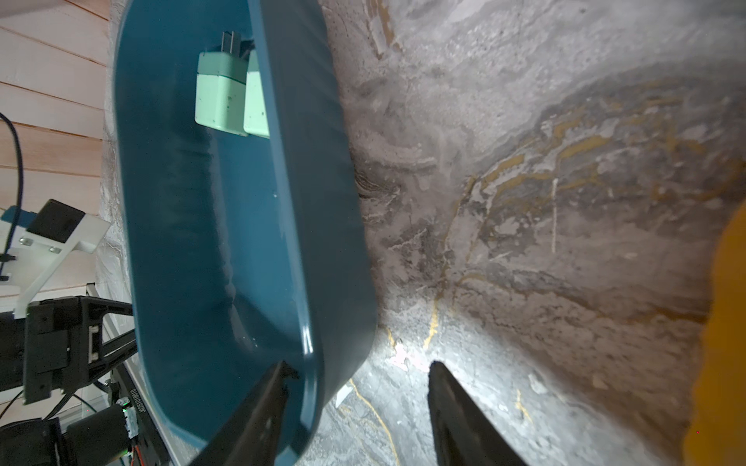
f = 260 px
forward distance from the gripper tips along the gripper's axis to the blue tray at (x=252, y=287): 99 millimetres
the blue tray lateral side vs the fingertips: left
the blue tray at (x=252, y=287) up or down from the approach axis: down
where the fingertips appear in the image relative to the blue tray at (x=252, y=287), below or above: below
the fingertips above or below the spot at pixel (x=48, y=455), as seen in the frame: above
